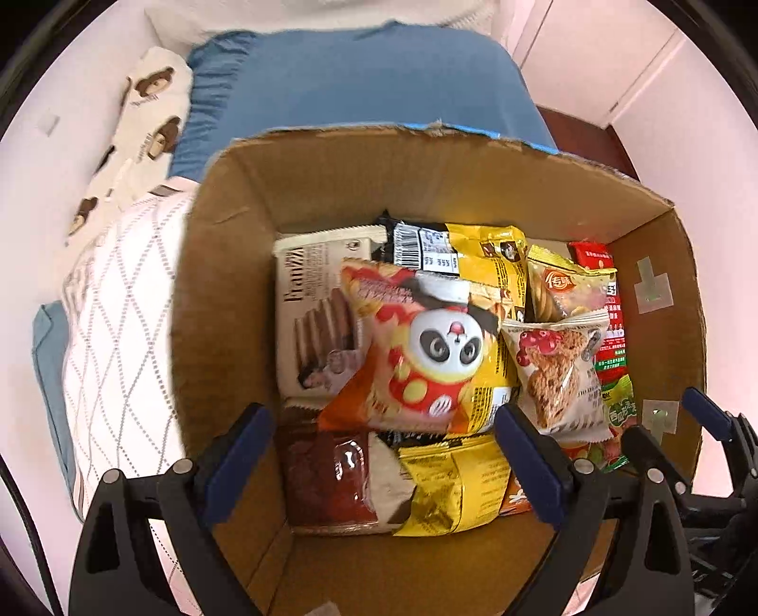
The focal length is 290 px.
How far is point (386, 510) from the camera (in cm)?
17.7
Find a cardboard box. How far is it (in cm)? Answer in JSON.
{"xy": [285, 180], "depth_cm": 13.6}
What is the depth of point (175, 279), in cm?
9.3
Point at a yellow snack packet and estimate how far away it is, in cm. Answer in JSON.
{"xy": [459, 477], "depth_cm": 14.7}
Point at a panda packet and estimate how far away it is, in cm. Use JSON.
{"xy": [432, 373], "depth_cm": 11.3}
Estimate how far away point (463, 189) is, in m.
0.154
